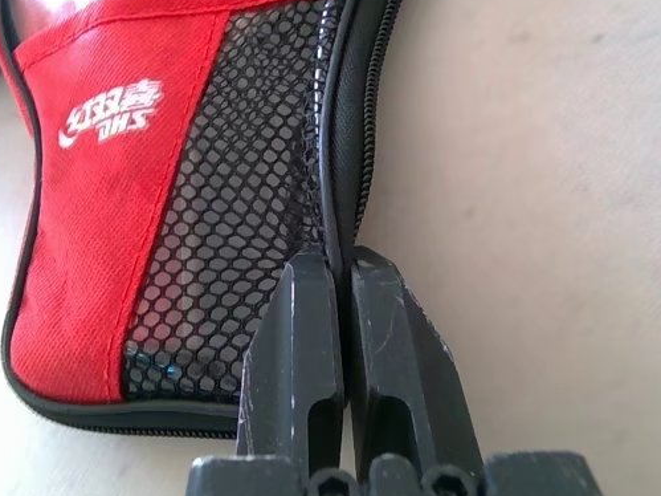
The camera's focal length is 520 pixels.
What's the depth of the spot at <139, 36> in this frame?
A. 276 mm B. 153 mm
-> B.
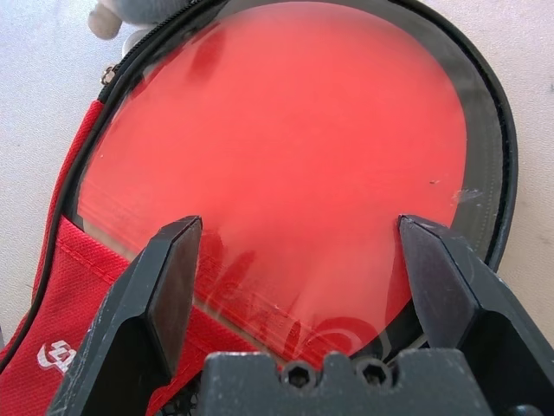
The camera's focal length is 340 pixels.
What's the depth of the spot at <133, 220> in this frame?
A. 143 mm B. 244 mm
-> A.
